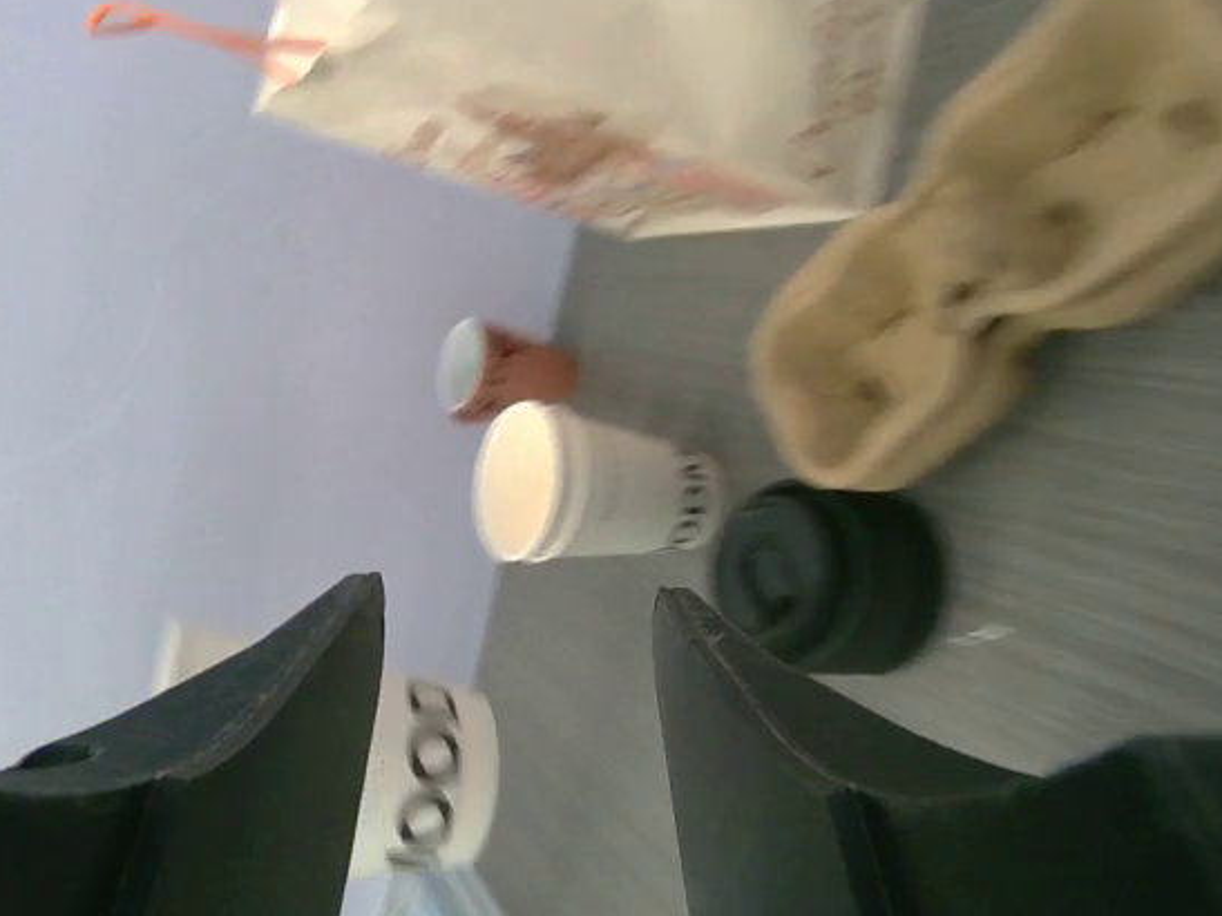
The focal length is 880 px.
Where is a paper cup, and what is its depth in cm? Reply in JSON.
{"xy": [568, 483], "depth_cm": 46.2}
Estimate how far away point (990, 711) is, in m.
0.366
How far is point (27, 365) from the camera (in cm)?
61.7
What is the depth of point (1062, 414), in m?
0.352
